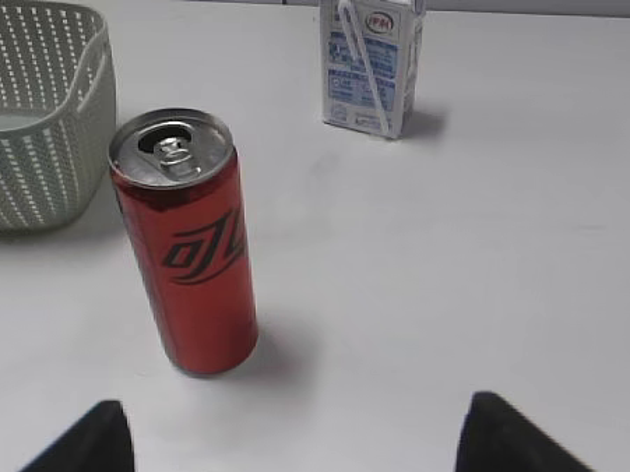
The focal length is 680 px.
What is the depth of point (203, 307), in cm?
33.7
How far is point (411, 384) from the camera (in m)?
0.375
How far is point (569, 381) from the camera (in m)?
0.372
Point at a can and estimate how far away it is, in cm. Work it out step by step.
Position in the image: (172, 157)
Edges: (135, 256), (243, 225)
Apparent size = sqrt((243 - 135)**2 + (256 - 225)**2) = 112 px
Physical size ~ 5.2 cm
Depth = focal length * physical size / apparent size = 680 * 5.2 / 112 = 31.6 cm
